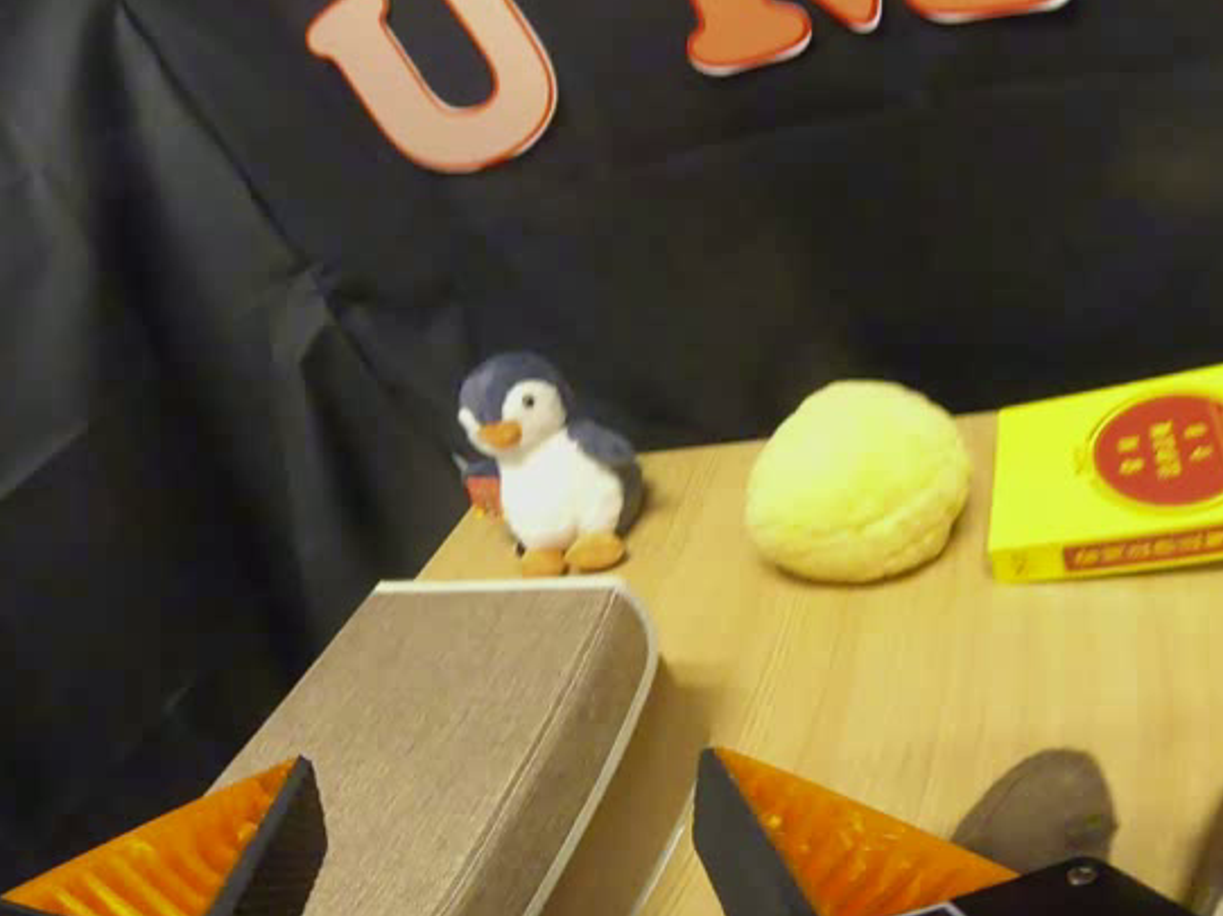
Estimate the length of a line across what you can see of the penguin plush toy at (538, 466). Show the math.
Physical span ≈ 12.3 cm
Opposite edges: (493, 484), (618, 436)
Span in pixels = √((618 − 493)² + (484 − 436)²) = 134 px
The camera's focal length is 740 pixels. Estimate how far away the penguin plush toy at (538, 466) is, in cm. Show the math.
Depth = focal length × physical span ÷ span in pixels = 740 × 12.3 ÷ 134 = 67.9 cm
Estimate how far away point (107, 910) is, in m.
0.076
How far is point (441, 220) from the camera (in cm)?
86.6
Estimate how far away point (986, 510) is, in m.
0.487
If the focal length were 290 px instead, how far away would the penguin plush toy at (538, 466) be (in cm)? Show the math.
Depth = focal length × physical span ÷ span in pixels = 290 × 12.3 ÷ 134 = 26.6 cm
